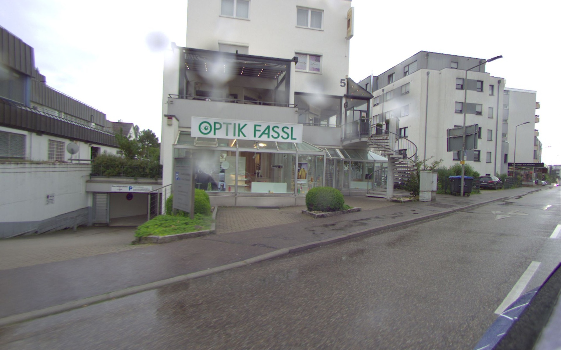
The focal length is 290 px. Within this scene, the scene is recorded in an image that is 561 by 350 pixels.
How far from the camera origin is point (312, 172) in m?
16.5

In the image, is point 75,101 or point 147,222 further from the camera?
point 75,101

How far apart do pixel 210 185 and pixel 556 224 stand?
12116 mm

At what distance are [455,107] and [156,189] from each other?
37742 mm

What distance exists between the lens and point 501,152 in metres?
38.2

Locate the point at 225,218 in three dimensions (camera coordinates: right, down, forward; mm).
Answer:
(-1497, 1332, 8509)

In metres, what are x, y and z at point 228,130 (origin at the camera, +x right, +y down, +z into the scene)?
(-2.07, -1.68, 12.36)

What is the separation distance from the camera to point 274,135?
12.8m

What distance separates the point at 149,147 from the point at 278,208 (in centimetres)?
1590

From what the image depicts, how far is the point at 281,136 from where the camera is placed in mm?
12823

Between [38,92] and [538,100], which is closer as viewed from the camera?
[38,92]

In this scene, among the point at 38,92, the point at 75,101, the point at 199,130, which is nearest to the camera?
the point at 199,130

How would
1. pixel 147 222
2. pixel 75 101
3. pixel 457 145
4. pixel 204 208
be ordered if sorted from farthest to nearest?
pixel 75 101
pixel 457 145
pixel 204 208
pixel 147 222

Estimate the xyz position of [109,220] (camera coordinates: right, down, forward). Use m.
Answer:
(-12.30, 3.49, 21.32)

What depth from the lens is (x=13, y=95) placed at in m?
18.6

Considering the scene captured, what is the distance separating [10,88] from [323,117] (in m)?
21.2

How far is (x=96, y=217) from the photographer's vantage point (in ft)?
63.7

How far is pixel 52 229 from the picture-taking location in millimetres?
15037

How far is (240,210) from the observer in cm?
1102

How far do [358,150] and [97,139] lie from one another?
26.9 meters

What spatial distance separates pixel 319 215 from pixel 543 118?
241ft

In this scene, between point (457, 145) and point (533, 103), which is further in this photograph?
point (533, 103)

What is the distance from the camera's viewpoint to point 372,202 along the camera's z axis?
44.6 feet
